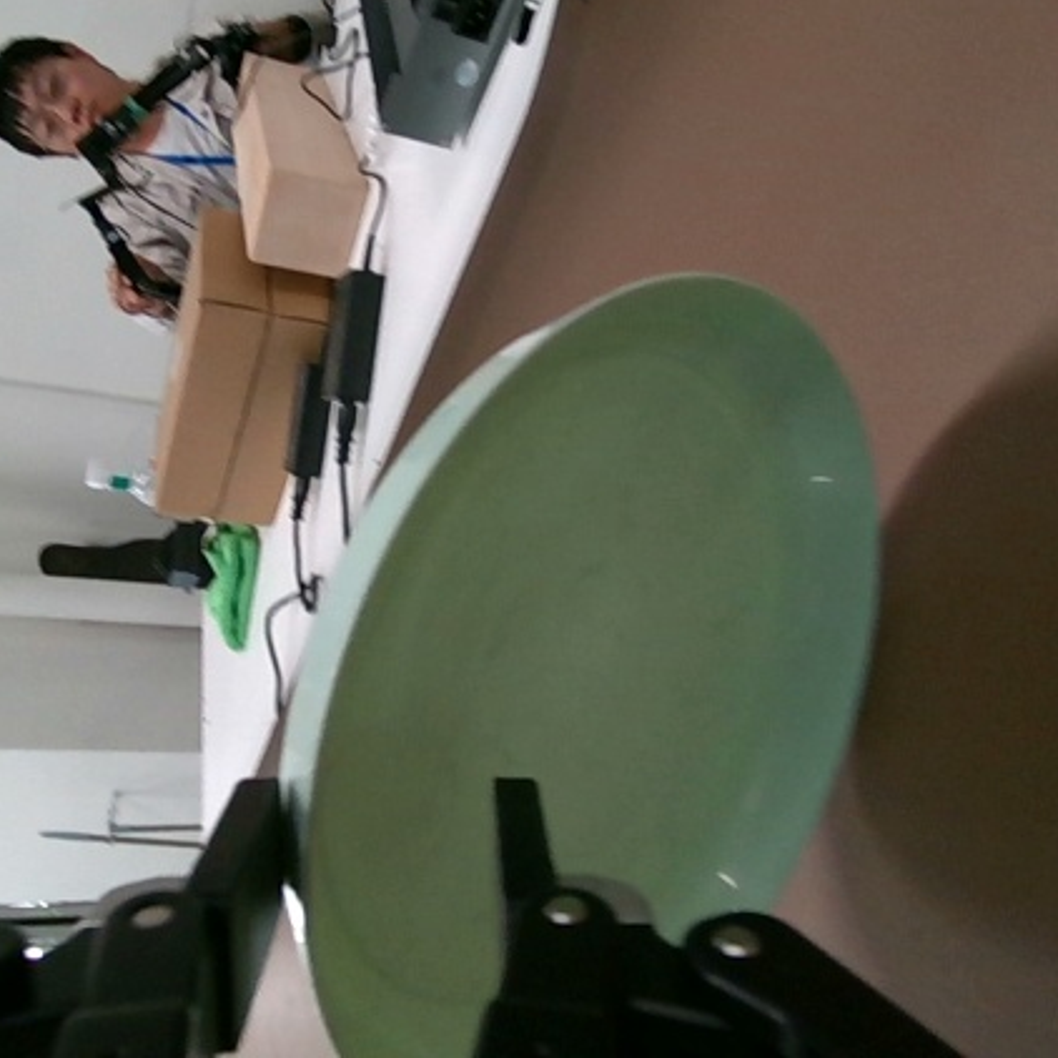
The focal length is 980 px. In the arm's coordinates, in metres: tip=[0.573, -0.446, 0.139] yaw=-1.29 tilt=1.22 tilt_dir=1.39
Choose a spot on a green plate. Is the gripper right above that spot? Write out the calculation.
Green plate: at (602, 582)
Where the gripper would land: (1006, 815)
Offset right in the picture ≈ -0.011 m
Offset up in the picture ≈ 0.050 m
Picture right, in the arm's axes = (cos(yaw), sin(yaw)) = (cos(-1.29), sin(-1.29)) = (0.277, -0.961)
Picture up, in the arm's axes = (-sin(yaw), cos(yaw)) = (0.961, 0.277)
Move = offset right × picture right + offset up × picture up = -0.011 × (0.277, -0.961) + 0.050 × (0.961, 0.277) = (0.045, 0.024) m
New position = tip + move = (0.573, -0.446) + (0.045, 0.024) = (0.618, -0.422) m
Length of the move = √(0.045² + 0.024²) = 0.051 m
Lined up (within 0.02 m)? 0.051 ≥ 0.02, so no
